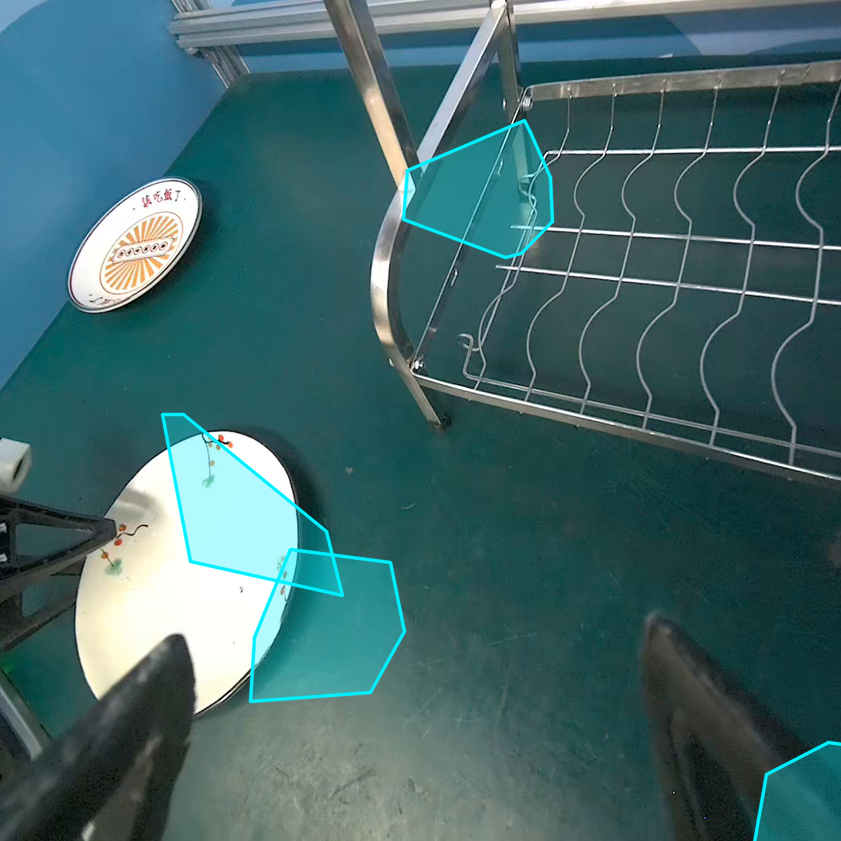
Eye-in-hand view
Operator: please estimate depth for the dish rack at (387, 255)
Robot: 0.252 m
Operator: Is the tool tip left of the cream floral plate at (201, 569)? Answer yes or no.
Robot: no
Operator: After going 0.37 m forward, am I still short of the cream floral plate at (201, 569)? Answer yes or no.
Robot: no
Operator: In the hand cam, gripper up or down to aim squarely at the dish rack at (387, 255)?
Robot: up
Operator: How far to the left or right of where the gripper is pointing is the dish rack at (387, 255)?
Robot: left 0.005 m
